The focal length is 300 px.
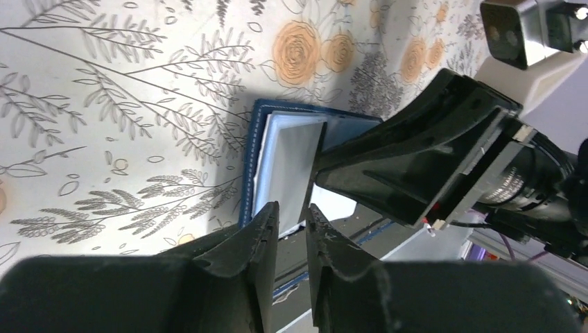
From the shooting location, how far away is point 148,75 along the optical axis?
0.138m

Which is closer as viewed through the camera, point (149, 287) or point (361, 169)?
point (149, 287)

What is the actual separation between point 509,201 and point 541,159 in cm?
3.5

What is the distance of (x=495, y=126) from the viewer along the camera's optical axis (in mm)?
172

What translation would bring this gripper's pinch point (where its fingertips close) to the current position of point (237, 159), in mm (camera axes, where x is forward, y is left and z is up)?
(42, 35, 25)

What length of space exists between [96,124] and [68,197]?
0.121 ft

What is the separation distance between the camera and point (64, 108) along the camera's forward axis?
12.3cm

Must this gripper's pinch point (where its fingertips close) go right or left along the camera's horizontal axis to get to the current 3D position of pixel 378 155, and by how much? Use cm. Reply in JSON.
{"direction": "right", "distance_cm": 5.7}

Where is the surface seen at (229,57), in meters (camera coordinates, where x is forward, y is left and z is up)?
(0.161, 0.036, 0.061)

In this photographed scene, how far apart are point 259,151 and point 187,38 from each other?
0.069 meters

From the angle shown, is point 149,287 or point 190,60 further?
point 190,60

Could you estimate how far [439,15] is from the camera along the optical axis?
0.925 feet

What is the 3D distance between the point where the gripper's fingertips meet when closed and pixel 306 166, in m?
0.076

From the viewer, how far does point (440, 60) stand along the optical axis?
31.7cm

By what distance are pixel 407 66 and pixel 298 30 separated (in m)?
0.141

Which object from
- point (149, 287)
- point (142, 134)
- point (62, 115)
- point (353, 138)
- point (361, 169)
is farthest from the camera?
point (353, 138)

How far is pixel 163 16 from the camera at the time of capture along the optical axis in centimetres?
13.3

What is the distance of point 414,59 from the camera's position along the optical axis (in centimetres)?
28.2

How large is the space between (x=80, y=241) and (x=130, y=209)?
1.04 inches

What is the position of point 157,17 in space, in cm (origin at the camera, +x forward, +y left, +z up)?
(13.1, 6.2, 6.8)

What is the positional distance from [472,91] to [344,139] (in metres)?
0.095

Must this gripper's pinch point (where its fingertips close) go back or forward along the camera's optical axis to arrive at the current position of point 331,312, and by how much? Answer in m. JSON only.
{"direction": "back", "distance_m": 0.092}

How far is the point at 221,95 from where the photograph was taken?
167 millimetres

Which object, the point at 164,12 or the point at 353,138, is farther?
the point at 353,138

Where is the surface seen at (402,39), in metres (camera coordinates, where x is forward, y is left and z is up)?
(0.258, -0.093, 0.113)

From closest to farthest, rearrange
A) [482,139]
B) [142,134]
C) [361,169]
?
[142,134]
[482,139]
[361,169]

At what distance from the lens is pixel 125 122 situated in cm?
14.0
